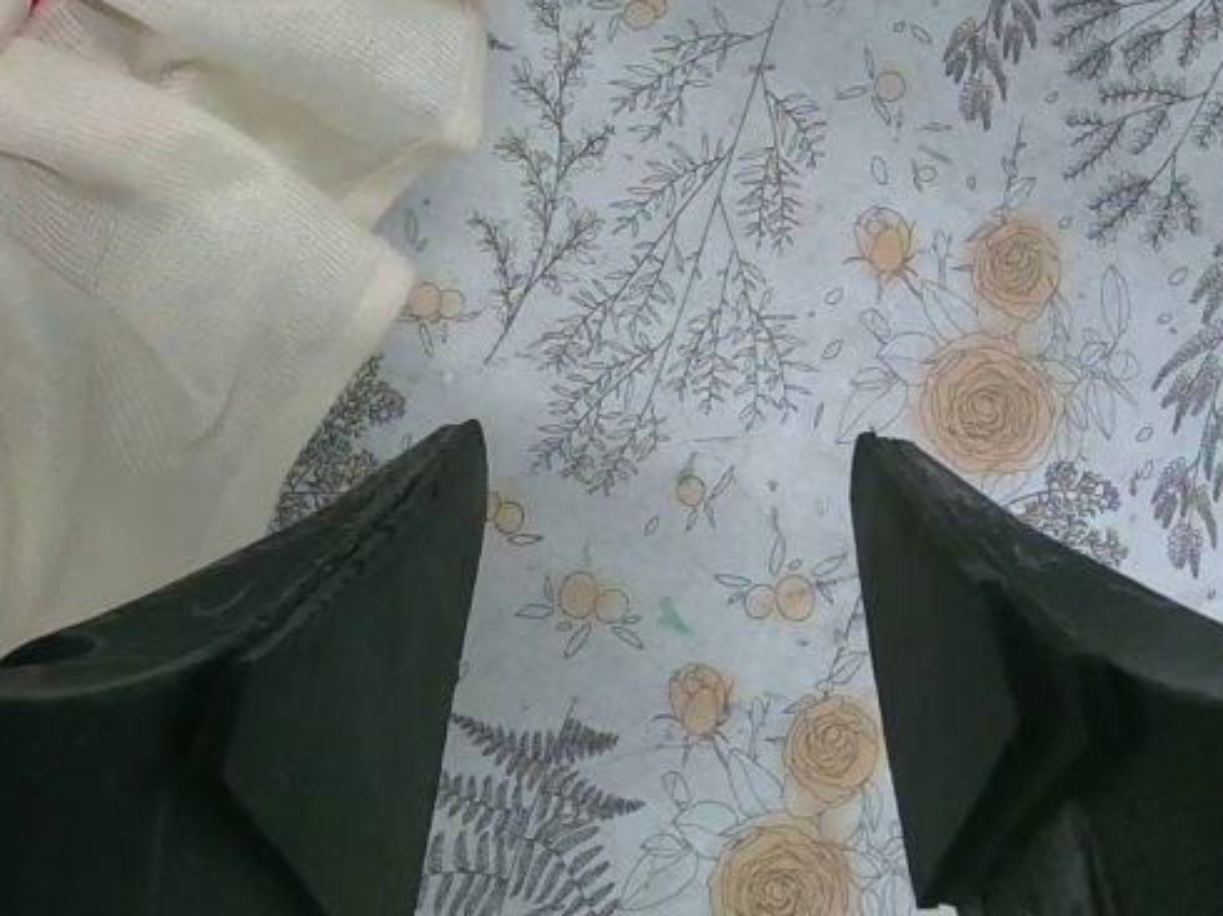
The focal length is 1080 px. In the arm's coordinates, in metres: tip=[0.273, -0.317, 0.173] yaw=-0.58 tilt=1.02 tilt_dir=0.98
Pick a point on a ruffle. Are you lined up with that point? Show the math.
Ruffle: at (13, 430)
Spot straight below the gripper: (669, 474)
Error right in the picture ~ -0.097 m
Error up in the picture ~ 0.004 m
Picture right, in the arm's axes = (cos(yaw), sin(yaw)) = (cos(-0.58), sin(-0.58)) = (0.836, -0.548)
Picture up, in the arm's axes = (-sin(yaw), cos(yaw)) = (0.548, 0.836)
Move = error right * picture right + error up * picture up = -0.097 * (0.836, -0.548) + 0.004 * (0.548, 0.836) = (-0.079, 0.057) m
Target = tip + move = (0.273, -0.317) + (-0.079, 0.057) = (0.194, -0.260) m
Distance to move = sqrt((-0.079)**2 + 0.057**2) = 0.097 m
Lined up (within 0.02 m)? 0.097 >= 0.02, so no
